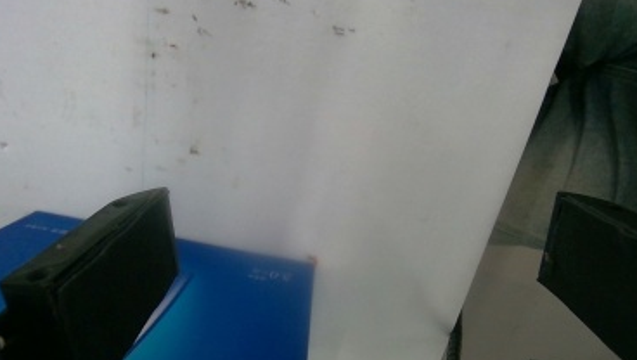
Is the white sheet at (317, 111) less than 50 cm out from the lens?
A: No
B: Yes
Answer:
B
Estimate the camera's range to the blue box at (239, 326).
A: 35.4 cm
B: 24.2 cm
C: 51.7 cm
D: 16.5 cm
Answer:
B
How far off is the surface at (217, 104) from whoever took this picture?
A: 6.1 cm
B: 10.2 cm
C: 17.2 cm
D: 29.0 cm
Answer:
D
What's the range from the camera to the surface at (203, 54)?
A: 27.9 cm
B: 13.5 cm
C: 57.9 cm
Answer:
A
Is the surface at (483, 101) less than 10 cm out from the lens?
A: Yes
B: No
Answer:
B
